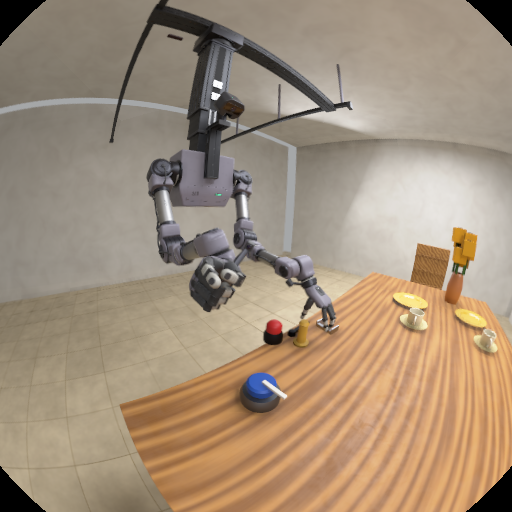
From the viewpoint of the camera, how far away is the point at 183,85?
195.2 cm

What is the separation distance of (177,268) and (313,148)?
14.168ft

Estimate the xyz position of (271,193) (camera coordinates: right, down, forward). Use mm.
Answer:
(407, -1642, 5059)

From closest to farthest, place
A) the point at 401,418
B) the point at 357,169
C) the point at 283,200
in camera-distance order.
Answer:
the point at 401,418 < the point at 357,169 < the point at 283,200

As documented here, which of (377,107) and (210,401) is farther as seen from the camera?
(377,107)

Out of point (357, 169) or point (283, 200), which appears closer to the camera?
point (357, 169)

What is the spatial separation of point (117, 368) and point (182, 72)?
3.312m

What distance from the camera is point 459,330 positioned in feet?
1.987

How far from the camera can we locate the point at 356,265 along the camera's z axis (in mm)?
4115

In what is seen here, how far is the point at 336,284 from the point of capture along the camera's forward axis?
3.530m

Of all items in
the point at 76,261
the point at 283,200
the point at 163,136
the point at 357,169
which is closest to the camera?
the point at 76,261

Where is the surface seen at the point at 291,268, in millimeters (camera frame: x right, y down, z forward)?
(122, 43, 677)

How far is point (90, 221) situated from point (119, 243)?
0.655m

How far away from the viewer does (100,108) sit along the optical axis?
76.66 inches

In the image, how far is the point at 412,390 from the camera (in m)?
0.383

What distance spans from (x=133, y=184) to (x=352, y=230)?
14.710 ft

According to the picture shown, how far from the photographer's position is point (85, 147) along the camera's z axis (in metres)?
2.025

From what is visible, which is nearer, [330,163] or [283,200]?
[330,163]

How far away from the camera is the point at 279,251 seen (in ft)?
18.830

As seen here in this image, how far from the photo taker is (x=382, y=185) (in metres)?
3.405

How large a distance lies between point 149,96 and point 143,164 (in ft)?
3.931

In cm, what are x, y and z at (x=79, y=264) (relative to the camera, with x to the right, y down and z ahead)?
(-291.3, 14.0, 238.3)

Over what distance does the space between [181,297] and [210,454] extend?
8.703 feet
